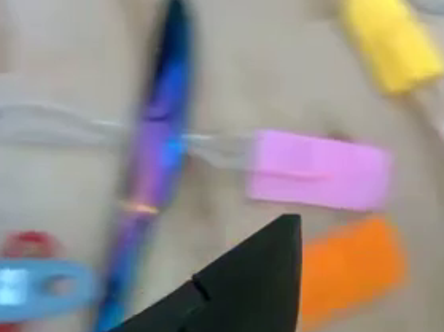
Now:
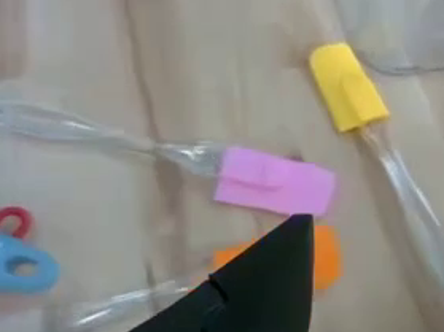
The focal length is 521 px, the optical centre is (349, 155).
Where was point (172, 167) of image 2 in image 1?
[195, 162]
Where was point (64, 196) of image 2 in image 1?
[80, 210]
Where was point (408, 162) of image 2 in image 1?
out of view
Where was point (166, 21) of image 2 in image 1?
out of view
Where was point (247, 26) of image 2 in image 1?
out of view
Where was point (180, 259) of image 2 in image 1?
hidden
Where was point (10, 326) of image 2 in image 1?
out of view
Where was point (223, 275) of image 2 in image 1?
on the gripper
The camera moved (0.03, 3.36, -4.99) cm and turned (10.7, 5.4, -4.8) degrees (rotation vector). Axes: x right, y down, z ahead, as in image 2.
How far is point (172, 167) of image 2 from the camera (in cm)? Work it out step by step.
Match in image 1: (195, 162)
Lens distortion: small
Corrected for the turn = (195, 162) rotated by (-10.7, -5.4, 4.8) degrees = (132, 247)
Parallax in y = 247 - 167 = 80 px
Pixels from centre = 247 - 155 = 92 px
Depth = (focal length * move down - pixels from centre * move ahead) / parallax = (521 * 3.36 - 92 * (-4.99)) / 80 = (1750.56 - (-459.08)) / 80 = 2209.64 / 80 = 27.6 cm
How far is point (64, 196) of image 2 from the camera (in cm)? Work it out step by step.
Match in image 1: (80, 210)
Lens distortion: small
Corrected for the turn = (80, 210) rotated by (-10.7, -5.4, 4.8) degrees = (-5, 290)
Parallax in y = 290 - 196 = 94 px
Pixels from centre = 290 - 155 = 135 px
Depth = (focal length * move down - pixels from centre * move ahead) / parallax = (521 * 3.36 - 135 * (-4.99)) / 94 = (1750.56 - (-673.65)) / 94 = 2424.21 / 94 = 25.8 cm
